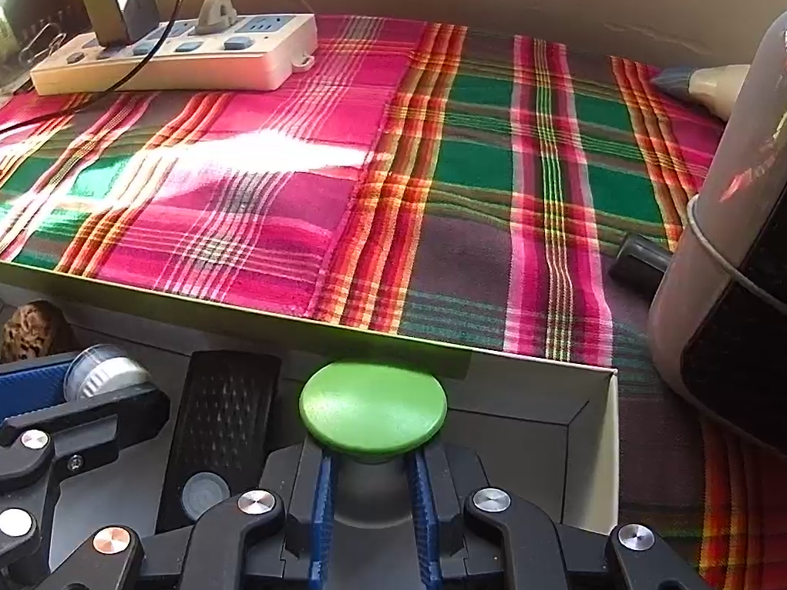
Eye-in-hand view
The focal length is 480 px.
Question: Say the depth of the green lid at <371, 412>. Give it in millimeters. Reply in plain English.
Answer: The camera is separated from the green lid at <371, 412> by 100 mm.

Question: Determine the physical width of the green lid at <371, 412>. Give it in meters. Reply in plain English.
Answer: Side to side, the width of the green lid at <371, 412> is about 0.032 m.

